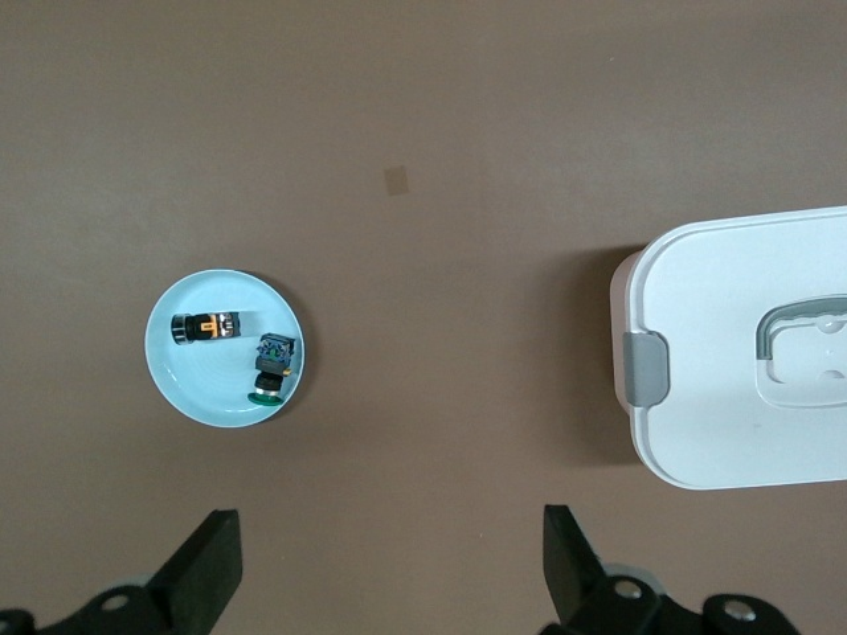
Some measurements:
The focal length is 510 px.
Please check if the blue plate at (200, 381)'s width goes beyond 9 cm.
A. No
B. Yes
B
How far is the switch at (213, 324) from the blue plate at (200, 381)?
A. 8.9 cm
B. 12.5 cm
A
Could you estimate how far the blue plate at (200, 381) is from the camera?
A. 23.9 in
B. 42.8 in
A
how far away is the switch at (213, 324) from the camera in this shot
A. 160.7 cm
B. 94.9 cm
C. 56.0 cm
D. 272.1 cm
C
